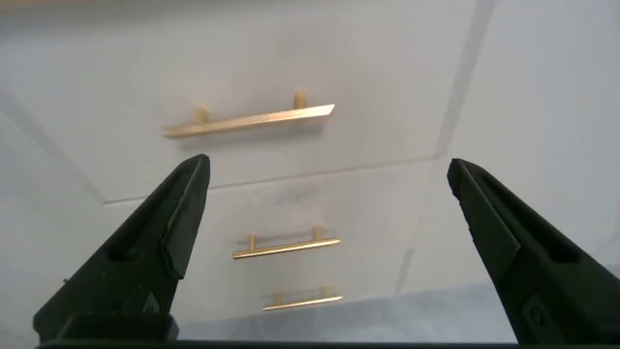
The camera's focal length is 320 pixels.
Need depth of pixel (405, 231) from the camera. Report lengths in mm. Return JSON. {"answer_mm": 447}
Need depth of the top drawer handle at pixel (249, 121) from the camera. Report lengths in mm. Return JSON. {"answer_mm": 277}
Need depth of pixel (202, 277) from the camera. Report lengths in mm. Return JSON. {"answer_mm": 478}
